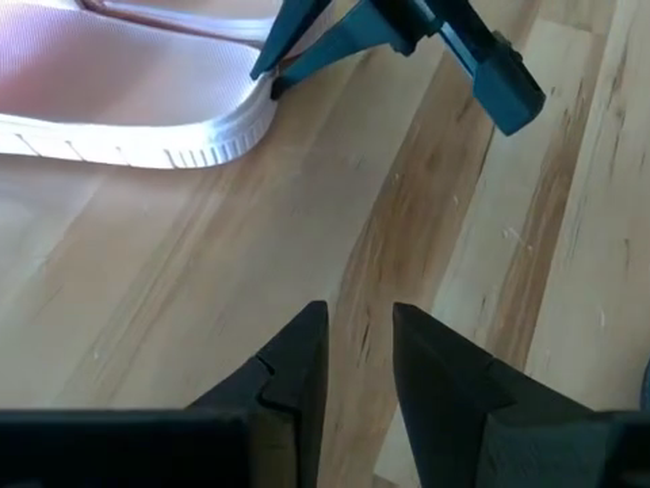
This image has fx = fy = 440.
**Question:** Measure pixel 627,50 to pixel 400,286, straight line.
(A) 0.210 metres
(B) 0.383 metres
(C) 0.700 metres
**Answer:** A

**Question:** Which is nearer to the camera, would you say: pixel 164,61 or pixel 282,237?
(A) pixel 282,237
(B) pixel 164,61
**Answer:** A

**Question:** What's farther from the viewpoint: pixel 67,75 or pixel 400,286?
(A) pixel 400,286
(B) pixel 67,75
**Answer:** B

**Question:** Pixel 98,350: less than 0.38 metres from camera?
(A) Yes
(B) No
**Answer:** A

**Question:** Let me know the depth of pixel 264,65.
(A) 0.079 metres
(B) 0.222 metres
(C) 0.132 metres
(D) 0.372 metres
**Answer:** B

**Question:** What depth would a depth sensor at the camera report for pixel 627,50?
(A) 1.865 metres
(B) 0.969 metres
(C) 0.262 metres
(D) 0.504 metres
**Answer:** C

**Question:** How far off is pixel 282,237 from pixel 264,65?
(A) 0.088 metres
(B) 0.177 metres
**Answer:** A

